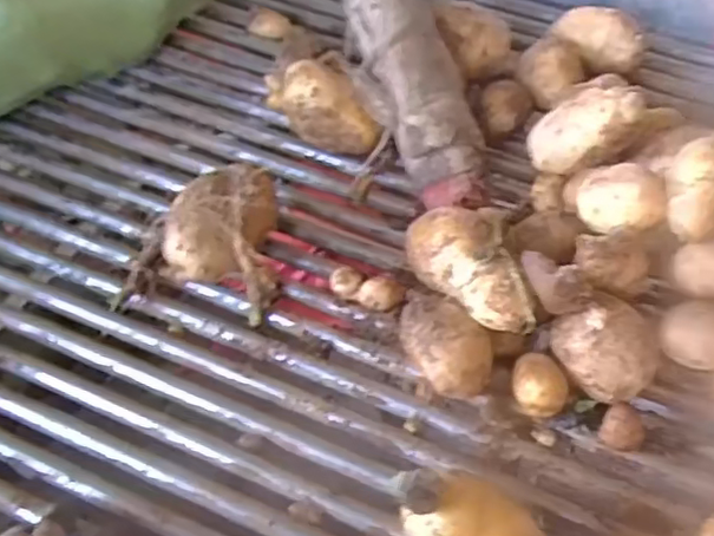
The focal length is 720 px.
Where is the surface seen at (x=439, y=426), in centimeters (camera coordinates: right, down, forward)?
(6.2, 11.8, 52.2)

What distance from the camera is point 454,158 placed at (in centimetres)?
65.2

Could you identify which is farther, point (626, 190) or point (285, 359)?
point (285, 359)

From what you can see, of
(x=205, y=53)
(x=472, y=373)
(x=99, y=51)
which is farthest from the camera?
(x=205, y=53)

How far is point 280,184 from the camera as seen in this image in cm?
70.4

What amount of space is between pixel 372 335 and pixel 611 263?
19.5 cm

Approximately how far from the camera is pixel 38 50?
74.5 cm

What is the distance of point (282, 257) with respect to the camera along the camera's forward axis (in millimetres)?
663

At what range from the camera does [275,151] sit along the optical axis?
76.2cm

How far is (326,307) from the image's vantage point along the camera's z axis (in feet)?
2.011

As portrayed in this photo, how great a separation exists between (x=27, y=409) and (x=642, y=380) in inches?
18.36

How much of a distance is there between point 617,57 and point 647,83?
106 mm

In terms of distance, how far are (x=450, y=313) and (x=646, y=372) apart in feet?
0.493

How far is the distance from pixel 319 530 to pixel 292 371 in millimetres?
136

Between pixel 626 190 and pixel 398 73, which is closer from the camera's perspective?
pixel 626 190

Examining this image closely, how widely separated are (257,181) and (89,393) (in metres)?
0.211

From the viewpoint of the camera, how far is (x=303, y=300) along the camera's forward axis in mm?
622

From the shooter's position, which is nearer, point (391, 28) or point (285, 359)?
point (285, 359)

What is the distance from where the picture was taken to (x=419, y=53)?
0.697 metres

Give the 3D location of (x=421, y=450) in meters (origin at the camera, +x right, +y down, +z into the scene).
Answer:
(0.048, 0.133, 0.512)

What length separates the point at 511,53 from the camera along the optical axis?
29.98 inches

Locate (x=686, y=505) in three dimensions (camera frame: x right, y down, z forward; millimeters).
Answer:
(232, 166, 462)

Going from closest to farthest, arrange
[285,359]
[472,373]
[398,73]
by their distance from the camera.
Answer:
1. [472,373]
2. [285,359]
3. [398,73]
